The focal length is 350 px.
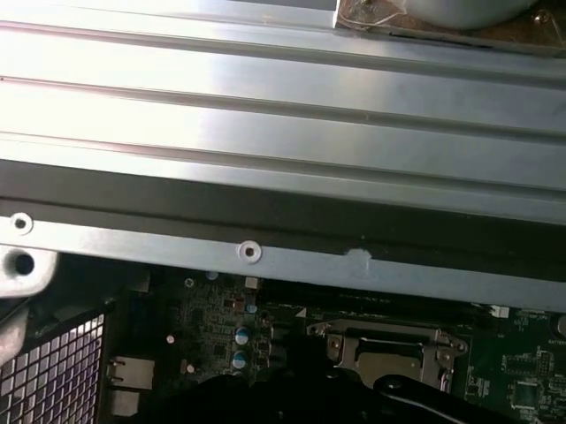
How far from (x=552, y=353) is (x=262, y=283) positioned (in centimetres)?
19.4

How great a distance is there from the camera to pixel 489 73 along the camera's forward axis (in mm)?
231

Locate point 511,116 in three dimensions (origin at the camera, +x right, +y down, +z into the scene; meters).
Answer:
(0.152, -0.067, 0.229)

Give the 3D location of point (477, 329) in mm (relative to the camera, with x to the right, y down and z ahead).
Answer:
(126, 74, 226)

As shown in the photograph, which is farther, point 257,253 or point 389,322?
point 389,322

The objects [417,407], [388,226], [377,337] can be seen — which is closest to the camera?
[388,226]

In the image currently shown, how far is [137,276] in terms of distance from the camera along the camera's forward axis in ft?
0.66

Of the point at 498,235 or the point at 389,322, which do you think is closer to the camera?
the point at 498,235

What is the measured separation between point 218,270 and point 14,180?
0.159ft

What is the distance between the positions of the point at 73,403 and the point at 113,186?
149 mm

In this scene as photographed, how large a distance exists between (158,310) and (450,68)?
0.25 m

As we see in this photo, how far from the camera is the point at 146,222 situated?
0.08 meters

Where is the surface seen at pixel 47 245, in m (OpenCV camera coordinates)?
(-0.052, 0.006, 0.077)

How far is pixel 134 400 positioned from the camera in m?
0.20

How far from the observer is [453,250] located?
0.07 meters

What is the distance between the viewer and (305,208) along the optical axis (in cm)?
7.5

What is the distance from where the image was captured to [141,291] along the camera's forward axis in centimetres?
20.2

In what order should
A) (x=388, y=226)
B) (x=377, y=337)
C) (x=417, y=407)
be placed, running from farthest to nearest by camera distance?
(x=377, y=337)
(x=417, y=407)
(x=388, y=226)

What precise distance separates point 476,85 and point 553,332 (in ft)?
0.56

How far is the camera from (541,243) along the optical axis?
0.07 meters

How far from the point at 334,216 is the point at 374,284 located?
17 mm

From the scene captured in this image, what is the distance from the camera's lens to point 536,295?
7.5 centimetres
